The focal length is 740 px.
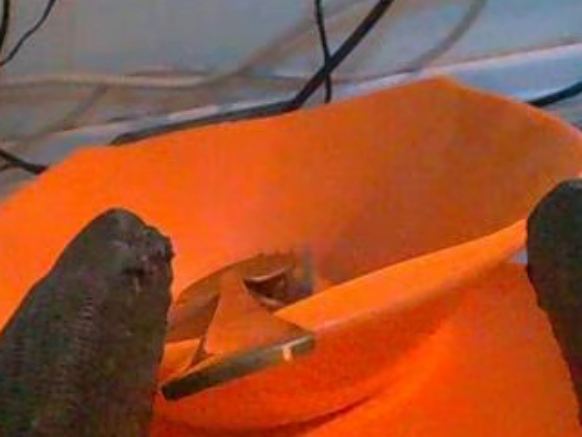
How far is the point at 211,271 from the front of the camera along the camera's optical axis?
276 mm

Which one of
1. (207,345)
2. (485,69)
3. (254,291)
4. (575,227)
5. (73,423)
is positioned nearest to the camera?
(73,423)

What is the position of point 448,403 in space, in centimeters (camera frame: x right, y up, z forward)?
(4.2, -5.0, 19.7)

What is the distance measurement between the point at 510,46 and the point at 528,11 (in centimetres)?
2.4

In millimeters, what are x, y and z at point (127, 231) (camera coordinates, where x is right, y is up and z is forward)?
(-22, -2, 98)

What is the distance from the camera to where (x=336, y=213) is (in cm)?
28.0

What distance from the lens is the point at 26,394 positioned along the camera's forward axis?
6.7 cm

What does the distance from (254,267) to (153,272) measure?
0.518ft

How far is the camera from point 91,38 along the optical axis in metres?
0.51

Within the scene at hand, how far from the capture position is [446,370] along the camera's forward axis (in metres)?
0.21

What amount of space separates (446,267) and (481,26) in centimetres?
35.6

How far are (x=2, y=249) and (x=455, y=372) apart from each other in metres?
0.15

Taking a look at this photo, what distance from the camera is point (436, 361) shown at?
0.21m

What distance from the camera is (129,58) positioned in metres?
0.51

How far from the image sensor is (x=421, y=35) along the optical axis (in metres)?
0.47

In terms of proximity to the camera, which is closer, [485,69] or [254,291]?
[254,291]

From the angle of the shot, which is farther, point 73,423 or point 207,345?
point 207,345
